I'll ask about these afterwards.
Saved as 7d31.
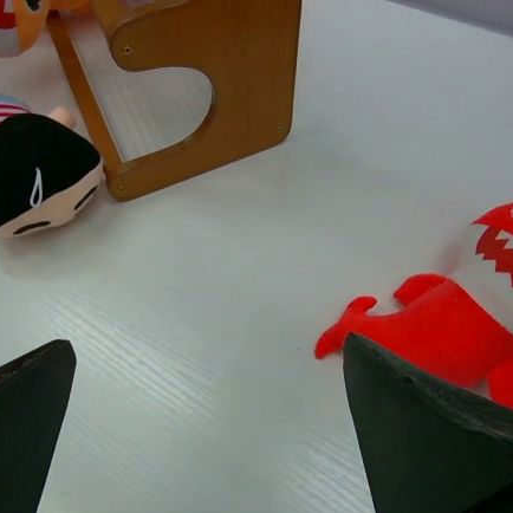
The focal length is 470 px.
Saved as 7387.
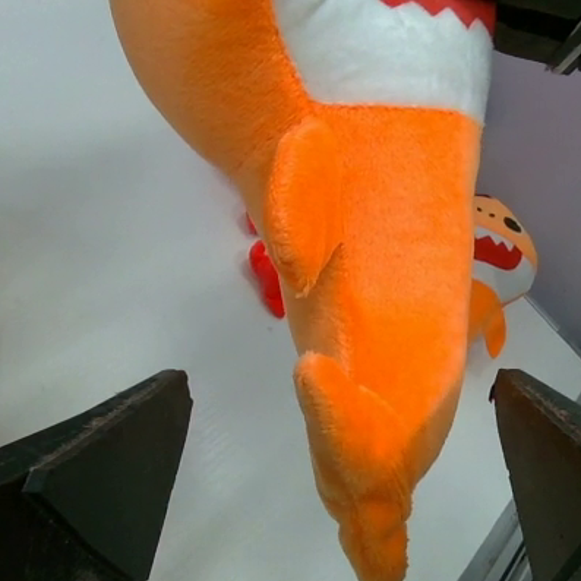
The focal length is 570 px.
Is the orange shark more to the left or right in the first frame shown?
Left
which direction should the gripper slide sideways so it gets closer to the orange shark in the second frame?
Right
